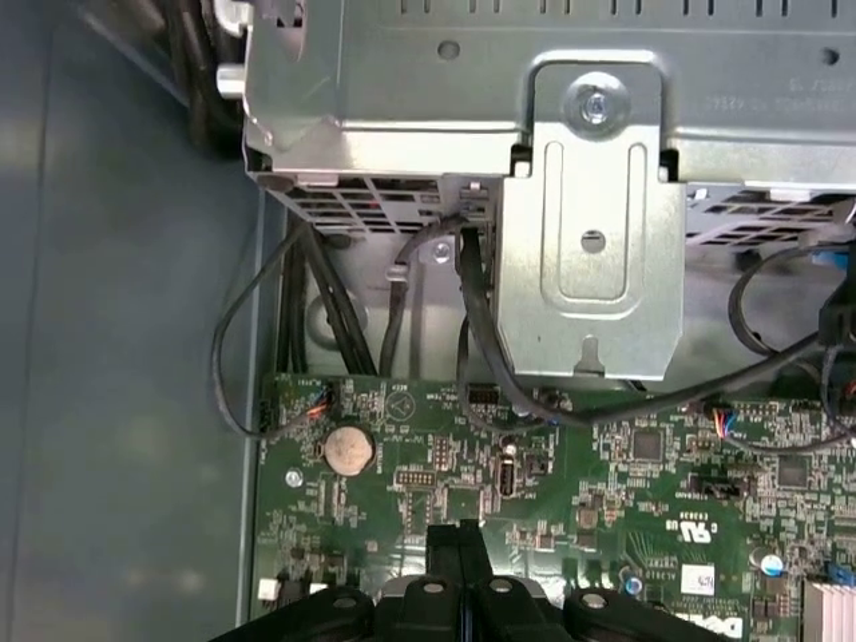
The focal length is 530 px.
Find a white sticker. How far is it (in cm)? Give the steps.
Location: (697, 578)
Endpoints: (681, 580), (714, 580)
Size in the image = 714 - 681 = 33 px
Real size ~ 1.3 cm
Depth = focal length * real size / size in the image = 530 * 1.3 / 33 = 20.9 cm
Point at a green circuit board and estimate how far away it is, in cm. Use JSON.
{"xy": [644, 500], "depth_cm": 21.6}
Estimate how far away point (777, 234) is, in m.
0.198
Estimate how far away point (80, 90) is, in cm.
11.7
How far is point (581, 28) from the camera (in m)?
0.141
